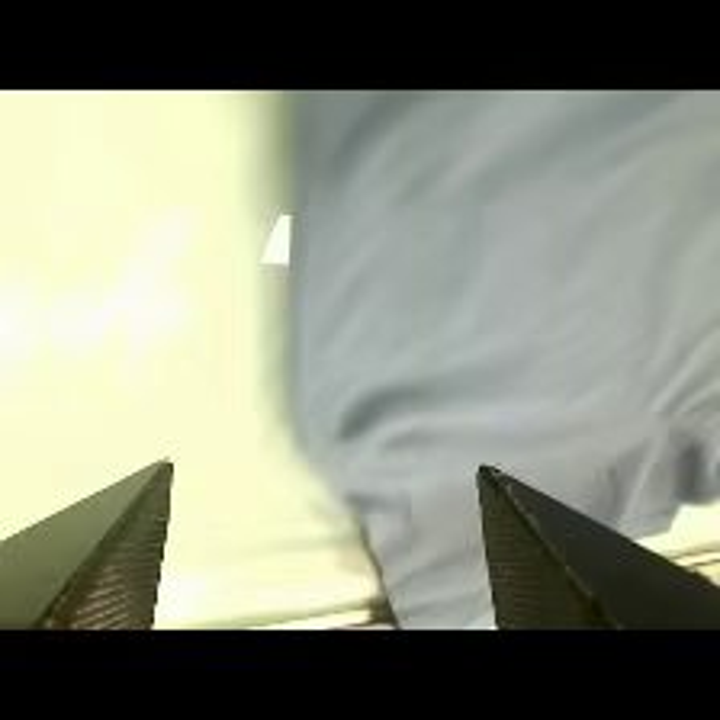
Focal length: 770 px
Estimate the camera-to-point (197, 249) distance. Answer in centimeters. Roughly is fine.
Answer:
20
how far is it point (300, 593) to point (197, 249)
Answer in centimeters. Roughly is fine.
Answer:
21
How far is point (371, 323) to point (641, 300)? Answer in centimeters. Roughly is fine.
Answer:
10
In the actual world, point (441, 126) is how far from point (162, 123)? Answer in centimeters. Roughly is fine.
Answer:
7
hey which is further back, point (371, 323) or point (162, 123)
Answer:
point (371, 323)
